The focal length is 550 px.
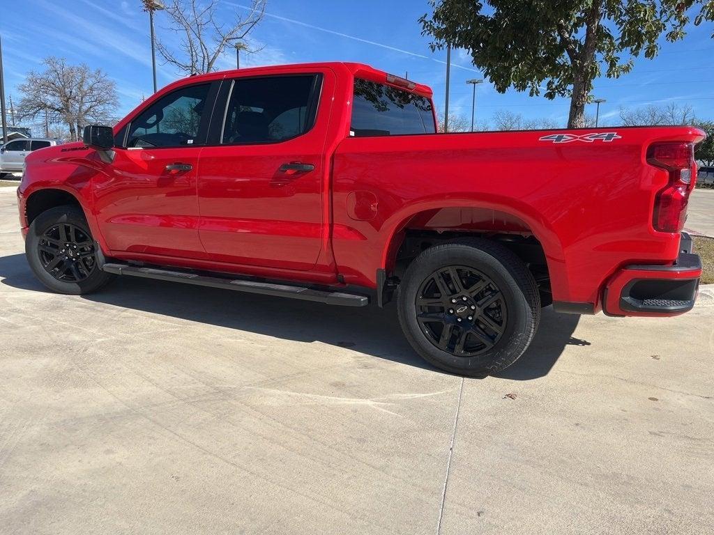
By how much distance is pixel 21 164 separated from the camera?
2391 centimetres

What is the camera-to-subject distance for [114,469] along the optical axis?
8.27 feet

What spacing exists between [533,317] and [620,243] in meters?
0.68

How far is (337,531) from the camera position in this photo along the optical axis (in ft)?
7.02

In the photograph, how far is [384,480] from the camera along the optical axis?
2.48 m

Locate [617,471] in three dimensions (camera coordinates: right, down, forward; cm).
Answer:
(121, 95, 256)

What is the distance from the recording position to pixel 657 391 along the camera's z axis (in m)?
3.45

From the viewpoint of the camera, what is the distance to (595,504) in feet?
7.62

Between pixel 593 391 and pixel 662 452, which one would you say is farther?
pixel 593 391

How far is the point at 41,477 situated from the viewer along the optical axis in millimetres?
2449

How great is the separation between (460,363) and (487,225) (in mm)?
915

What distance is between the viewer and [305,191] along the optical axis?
150 inches

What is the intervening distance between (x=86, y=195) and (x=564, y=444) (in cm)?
436

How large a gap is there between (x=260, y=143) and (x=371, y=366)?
1815 mm

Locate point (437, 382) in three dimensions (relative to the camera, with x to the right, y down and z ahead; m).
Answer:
(0.52, 0.74, 3.54)

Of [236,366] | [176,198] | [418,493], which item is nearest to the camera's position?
[418,493]

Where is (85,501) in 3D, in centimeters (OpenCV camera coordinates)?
(-113, 98, 229)

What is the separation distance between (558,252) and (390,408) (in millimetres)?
1312

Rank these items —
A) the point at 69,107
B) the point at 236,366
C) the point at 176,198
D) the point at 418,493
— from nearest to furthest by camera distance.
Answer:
the point at 418,493, the point at 236,366, the point at 176,198, the point at 69,107

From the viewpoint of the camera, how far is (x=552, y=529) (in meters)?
2.17

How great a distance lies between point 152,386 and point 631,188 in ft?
9.74

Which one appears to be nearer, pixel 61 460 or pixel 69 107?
pixel 61 460

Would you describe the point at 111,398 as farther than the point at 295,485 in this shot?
Yes
